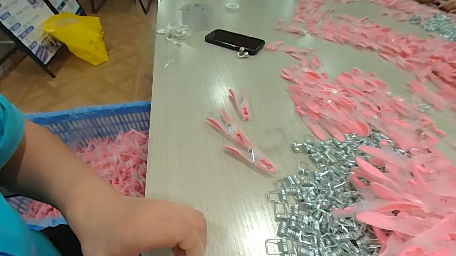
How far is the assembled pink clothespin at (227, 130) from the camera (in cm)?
32.6
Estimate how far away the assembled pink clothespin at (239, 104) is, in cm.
37.1
